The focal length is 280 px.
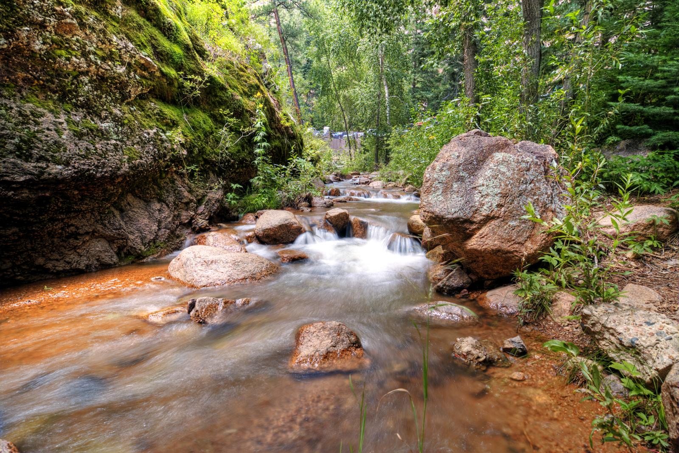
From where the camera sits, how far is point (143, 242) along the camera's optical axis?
477 cm

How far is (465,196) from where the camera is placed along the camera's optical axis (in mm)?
3309

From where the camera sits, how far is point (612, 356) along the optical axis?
1867mm

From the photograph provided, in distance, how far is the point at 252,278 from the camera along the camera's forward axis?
13.8ft

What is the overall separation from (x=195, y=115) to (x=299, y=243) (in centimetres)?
378

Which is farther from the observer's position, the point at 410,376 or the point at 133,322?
the point at 133,322

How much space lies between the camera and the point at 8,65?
3299 millimetres

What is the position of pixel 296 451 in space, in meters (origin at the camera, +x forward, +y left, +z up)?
(1.59, 0.25, -1.30)

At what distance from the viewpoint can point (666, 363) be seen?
1602 mm

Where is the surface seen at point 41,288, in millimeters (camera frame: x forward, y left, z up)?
(3531, 3819, -796)

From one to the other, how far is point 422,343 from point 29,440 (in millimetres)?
2638

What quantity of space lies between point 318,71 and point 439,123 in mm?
17747

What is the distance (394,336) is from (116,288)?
361 cm

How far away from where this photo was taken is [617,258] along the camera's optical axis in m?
3.07

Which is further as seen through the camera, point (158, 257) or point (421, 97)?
point (421, 97)

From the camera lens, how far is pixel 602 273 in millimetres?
2131

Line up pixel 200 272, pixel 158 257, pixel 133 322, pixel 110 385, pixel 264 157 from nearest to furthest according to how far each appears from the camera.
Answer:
pixel 110 385 < pixel 133 322 < pixel 200 272 < pixel 158 257 < pixel 264 157

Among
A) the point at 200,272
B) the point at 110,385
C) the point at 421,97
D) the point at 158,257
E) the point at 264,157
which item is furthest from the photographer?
the point at 421,97

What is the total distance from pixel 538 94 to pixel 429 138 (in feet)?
9.79

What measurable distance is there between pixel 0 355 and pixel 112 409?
1.39m

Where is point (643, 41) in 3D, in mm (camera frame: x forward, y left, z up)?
(5258, -5800, 3534)

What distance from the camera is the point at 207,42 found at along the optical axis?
7582mm

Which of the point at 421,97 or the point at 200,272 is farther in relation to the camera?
the point at 421,97
